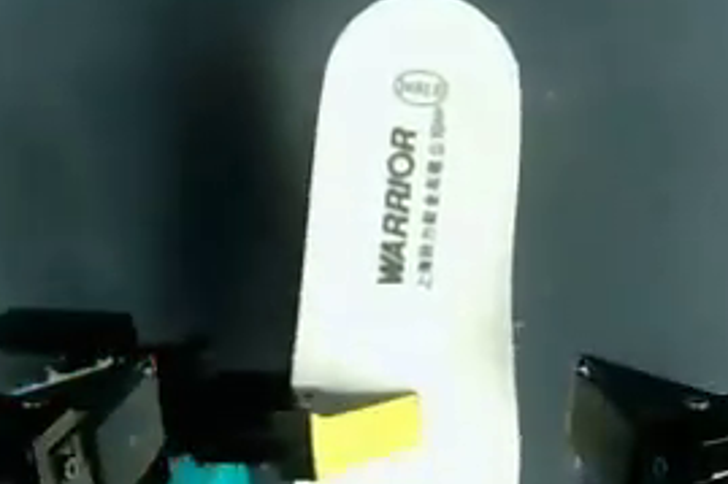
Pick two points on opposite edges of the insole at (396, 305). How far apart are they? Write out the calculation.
Physical span: about 7.1 cm
Edge pixels: (299, 305), (512, 305)
Span in the image = 512 - 299 = 213 px
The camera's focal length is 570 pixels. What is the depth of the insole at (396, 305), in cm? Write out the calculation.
Distance from the camera = focal length * physical span / span in the image = 570 * 7.1 / 213 = 19.0 cm
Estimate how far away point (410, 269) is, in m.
0.184
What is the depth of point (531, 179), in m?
0.341
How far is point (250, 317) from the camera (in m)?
0.379
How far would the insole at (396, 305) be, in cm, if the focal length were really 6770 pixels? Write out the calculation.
Distance from the camera = focal length * physical span / span in the image = 6770 * 7.1 / 213 = 225.7 cm
